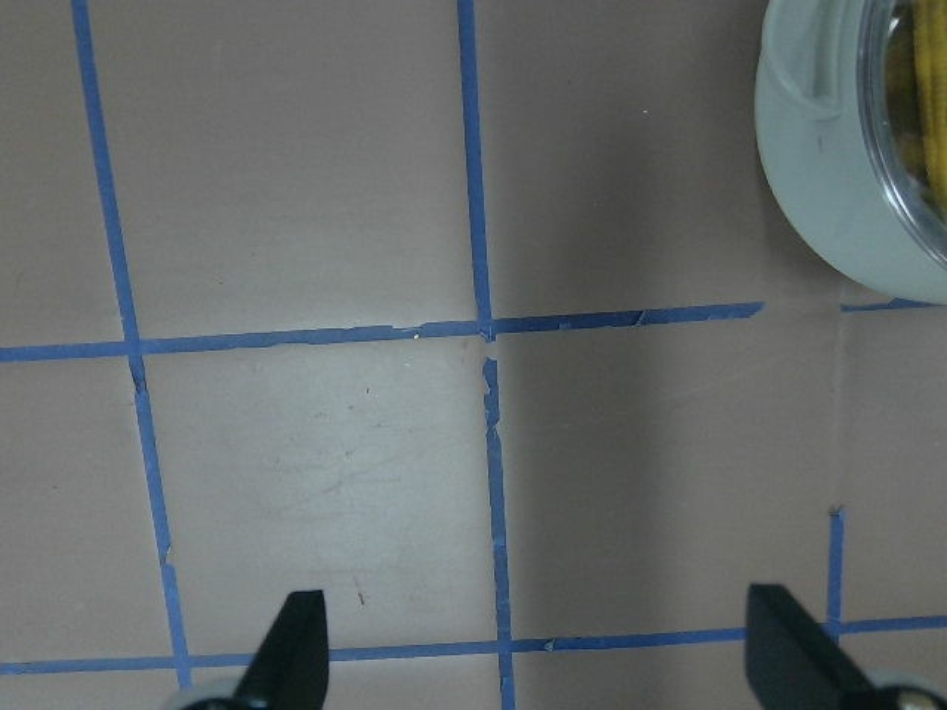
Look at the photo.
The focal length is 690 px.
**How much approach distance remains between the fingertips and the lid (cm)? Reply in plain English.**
For the fingertips to be even with the lid, the arm must advance 23.2 cm.

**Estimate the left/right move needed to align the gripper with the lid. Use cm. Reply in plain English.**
The lateral shift required before the jaws line up with the lid is 21.5 cm to the right.

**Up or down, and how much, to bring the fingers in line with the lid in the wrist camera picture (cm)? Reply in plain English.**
In the tool frame, the up-or-down offset from the tool line to the lid is 19.3 cm up.

